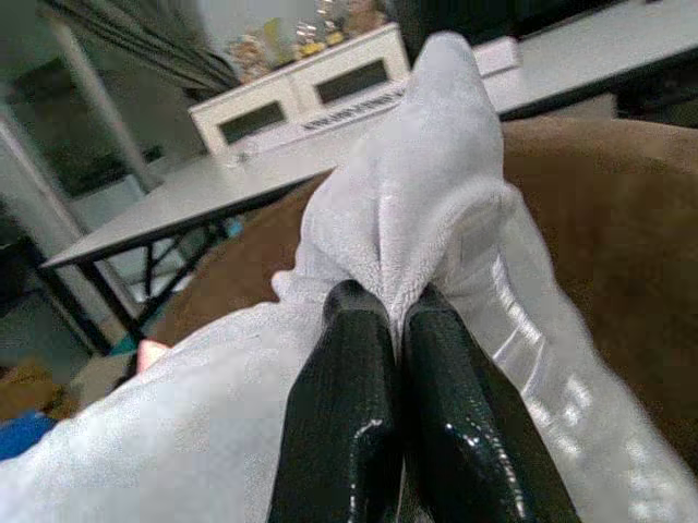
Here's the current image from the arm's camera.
Operator: From where this photo was taken, how far away is the point at (311, 130)?
A) 110.7cm B) 78.6cm
Robot: A
Operator: the depth at the point at (421, 416)?
A) 11.3cm B) 3.7cm C) 6.4cm
Robot: C
Operator: How much further away from here is the point at (376, 101) than the point at (634, 142)?
A) 15.9cm B) 58.8cm C) 30.5cm
Robot: B
